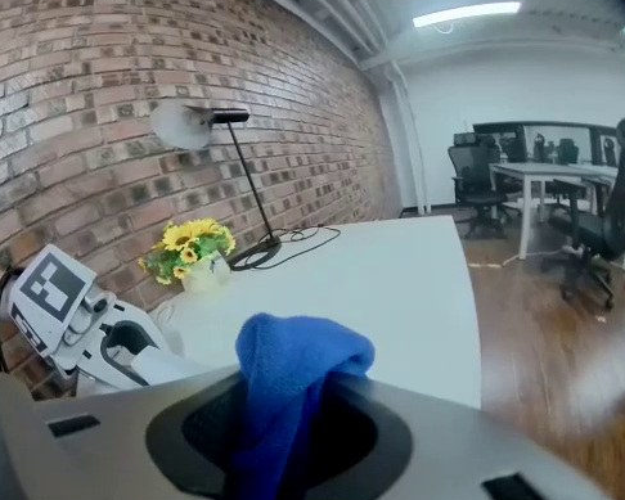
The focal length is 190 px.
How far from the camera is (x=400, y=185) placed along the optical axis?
3295mm

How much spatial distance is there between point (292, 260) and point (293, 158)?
0.642 metres

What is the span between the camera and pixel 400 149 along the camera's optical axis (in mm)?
3051

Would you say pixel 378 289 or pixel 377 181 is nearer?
pixel 378 289

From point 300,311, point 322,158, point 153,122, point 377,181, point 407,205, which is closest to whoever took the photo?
point 300,311

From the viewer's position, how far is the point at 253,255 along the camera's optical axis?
579mm

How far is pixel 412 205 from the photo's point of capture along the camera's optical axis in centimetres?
332.9

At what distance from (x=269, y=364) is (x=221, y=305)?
31.9 cm

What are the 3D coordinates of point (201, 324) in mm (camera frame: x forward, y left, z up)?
(284, 189, -127)

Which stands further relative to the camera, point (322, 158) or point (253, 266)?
point (322, 158)

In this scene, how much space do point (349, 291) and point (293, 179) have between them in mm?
743

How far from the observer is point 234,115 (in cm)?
50.4

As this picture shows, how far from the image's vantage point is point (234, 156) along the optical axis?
2.054 ft

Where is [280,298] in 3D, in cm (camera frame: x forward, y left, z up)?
(31.0, 5.1, -8.1)

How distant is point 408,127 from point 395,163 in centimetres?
63.2

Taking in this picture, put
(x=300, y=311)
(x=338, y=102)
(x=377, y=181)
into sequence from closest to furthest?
(x=300, y=311) < (x=338, y=102) < (x=377, y=181)

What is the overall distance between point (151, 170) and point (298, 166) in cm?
67.9

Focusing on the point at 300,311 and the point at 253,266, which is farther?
the point at 253,266

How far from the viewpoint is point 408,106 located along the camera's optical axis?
2.614 m

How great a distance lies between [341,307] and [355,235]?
0.313 m

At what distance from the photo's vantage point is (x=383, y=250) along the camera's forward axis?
396mm

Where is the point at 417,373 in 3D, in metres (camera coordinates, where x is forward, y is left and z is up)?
(0.139, -0.092, -0.102)

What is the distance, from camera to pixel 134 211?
36.2 cm
